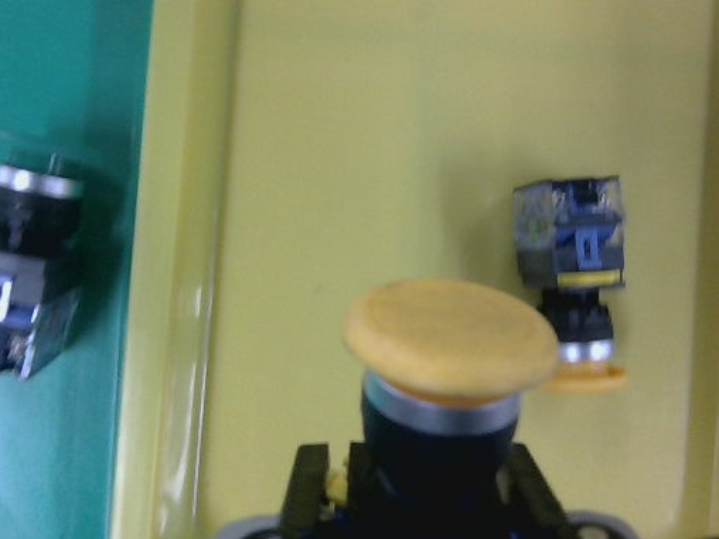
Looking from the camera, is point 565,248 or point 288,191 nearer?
point 565,248

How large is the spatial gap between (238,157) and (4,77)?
0.09m

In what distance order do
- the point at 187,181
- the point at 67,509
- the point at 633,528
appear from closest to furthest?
the point at 187,181
the point at 67,509
the point at 633,528

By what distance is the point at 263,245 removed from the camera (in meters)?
0.26

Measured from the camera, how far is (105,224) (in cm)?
25.0

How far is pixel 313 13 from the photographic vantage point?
25.7 centimetres

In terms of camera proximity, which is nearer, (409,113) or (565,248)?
(565,248)

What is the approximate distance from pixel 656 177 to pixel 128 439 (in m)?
0.23

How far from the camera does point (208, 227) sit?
0.25 metres

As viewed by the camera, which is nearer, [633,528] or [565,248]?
[565,248]

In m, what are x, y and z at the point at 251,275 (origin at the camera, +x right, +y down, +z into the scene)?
(-0.042, 0.002, 0.257)

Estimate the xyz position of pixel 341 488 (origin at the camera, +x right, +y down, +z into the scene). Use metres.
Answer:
(-0.004, 0.046, 0.139)

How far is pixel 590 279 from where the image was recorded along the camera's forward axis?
23.5cm

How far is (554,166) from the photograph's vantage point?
0.27 meters

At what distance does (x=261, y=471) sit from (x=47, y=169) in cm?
13.7

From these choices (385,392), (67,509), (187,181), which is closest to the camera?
(385,392)

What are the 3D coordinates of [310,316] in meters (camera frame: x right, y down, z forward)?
(-0.019, 0.018, 0.261)

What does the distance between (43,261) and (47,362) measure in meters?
0.04

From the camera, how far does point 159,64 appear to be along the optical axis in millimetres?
223

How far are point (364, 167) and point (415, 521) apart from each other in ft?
0.52

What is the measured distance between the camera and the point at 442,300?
14.6cm

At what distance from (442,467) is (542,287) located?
13.4 centimetres

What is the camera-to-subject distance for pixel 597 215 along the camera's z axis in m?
0.24
